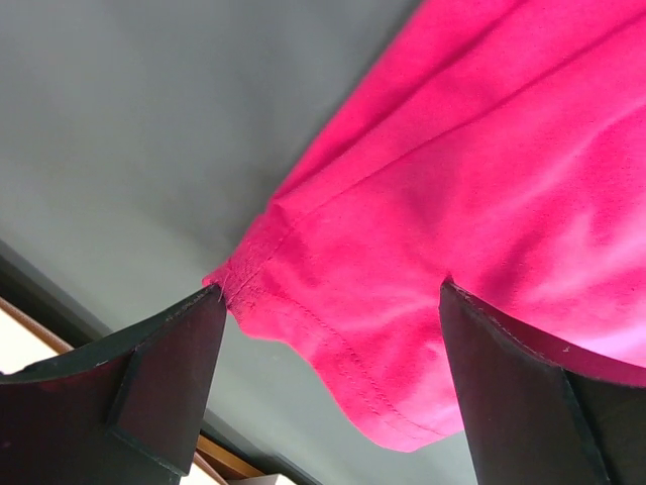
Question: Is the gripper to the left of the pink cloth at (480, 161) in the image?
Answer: yes

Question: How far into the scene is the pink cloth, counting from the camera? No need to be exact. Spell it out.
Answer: eleven centimetres

